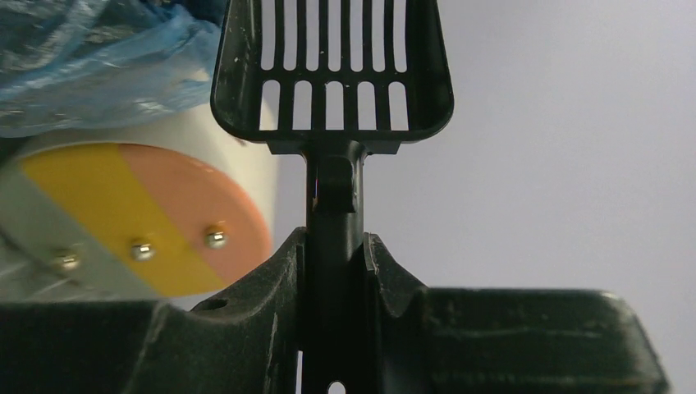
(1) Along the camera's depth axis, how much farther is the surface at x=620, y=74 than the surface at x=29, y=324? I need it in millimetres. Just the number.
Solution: 474
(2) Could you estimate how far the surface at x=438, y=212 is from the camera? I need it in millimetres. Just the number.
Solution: 565
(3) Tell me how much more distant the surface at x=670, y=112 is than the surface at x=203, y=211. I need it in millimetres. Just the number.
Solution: 188
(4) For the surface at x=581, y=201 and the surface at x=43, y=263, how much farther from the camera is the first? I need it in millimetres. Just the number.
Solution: 164
